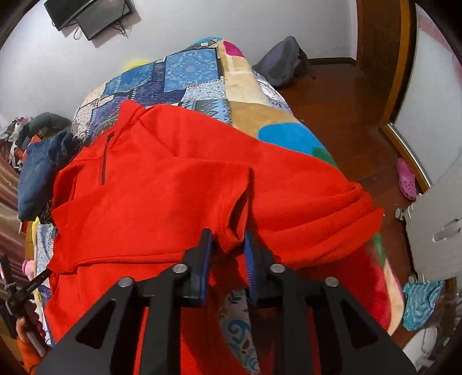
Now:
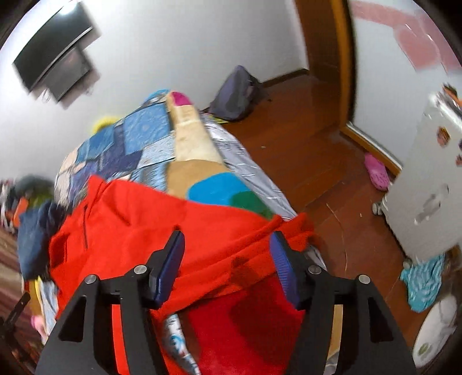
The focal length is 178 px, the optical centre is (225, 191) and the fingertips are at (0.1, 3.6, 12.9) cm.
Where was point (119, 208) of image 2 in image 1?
[162, 135]
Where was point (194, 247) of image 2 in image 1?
[274, 195]
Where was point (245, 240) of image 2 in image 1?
[341, 199]
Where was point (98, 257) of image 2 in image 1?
[119, 196]
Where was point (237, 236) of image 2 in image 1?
[331, 193]
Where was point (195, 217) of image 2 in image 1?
[273, 161]
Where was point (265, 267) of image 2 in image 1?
[364, 233]
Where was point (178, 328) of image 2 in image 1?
[244, 309]
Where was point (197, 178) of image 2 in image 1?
[269, 120]
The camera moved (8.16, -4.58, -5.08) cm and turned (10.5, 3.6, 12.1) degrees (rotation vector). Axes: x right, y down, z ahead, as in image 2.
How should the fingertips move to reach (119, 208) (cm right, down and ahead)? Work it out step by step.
In image 1: (162, 135)
Lens distortion: too large to triangulate
Depth by eye ≈ 28.2 cm
Right of the camera ≈ -19.2 cm
Down from the camera ≈ 3.1 cm
Offset = (right, down, depth) − fingertips = (-19.2, 3.1, 28.2) − (0.1, 3.6, 12.9) = (-19.3, -0.5, 15.3) cm
Would closing now pinch that exact spot? no
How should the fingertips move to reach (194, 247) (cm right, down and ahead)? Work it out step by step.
In image 1: (274, 195)
Lens distortion: small
Corrected for the turn = (274, 195) rotated by (-10.5, -3.6, -12.1) degrees = (266, 218)
Disparity in x = 266 − 194 = 72 px
Pixels from centre = 266 − 225 = 41 px
Depth = (focal length × move right − pixels from centre × move ahead) / disparity = (178 × 8.16 − 41 × (-5.08)) / 72 = (1452.48 − (-208.28)) / 72 = 1660.76 / 72 = 23.1 cm
Right of the camera ≈ -4.2 cm
Down from the camera ≈ 7.6 cm
Offset = (right, down, depth) − fingertips = (-4.2, 7.6, 23.1) − (0.1, 3.6, 12.9) = (-4.3, 4.0, 10.2) cm
Would closing now pinch that exact spot? no
